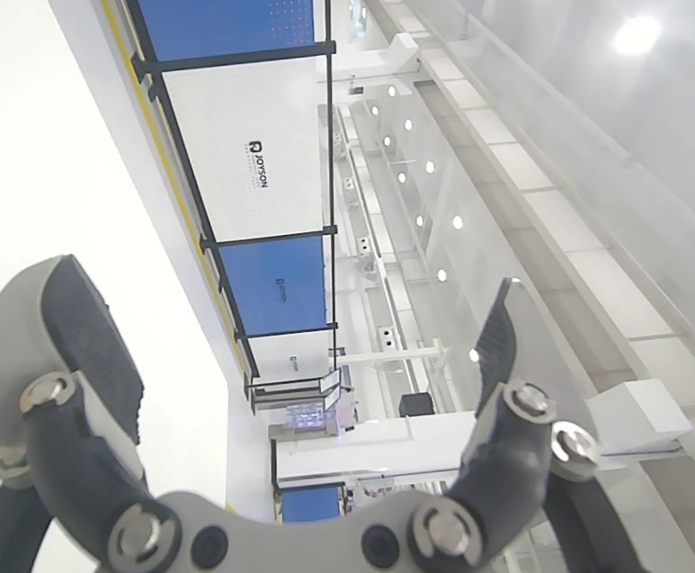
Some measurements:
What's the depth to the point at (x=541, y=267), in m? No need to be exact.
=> 3.99
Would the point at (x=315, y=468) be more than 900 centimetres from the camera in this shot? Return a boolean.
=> false
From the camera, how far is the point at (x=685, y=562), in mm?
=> 2797
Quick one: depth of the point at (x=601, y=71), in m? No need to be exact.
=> 3.11
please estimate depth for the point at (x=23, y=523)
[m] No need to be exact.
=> 0.07
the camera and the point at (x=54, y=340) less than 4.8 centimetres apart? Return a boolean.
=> false
